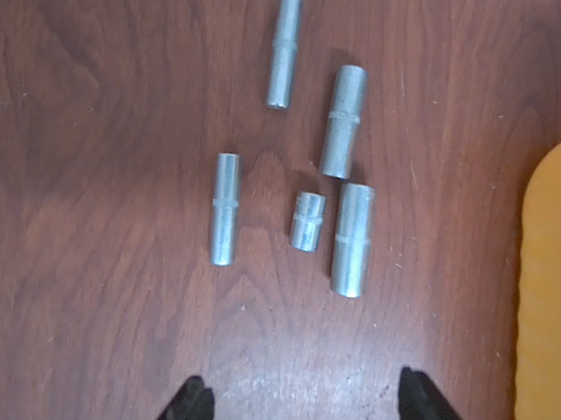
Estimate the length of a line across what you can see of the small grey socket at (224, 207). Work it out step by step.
Actual size ≈ 4.7 cm
Edges: (220, 265), (228, 153)
Apparent size = √((228 - 220)² + (265 - 153)²) = 112 px
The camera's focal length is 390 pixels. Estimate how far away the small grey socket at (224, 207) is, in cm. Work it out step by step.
Depth = focal length × actual size / apparent size = 390 × 4.7 / 112 = 16.4 cm
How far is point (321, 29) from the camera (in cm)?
18.6
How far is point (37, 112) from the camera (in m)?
0.167
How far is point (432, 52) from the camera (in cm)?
19.5
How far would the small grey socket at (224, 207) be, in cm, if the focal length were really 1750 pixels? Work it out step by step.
Depth = focal length × actual size / apparent size = 1750 × 4.7 / 112 = 73.4 cm
